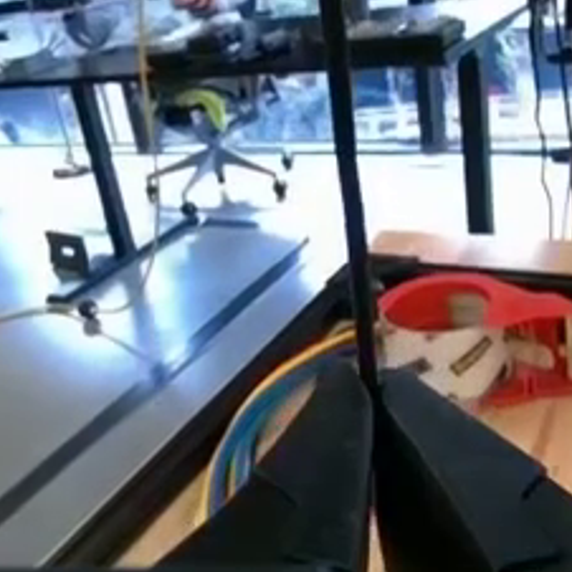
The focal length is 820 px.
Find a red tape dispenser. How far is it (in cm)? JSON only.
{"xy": [487, 337], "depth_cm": 47.1}
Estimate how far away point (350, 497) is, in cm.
7.0
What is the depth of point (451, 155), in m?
3.03
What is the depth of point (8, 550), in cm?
162.5
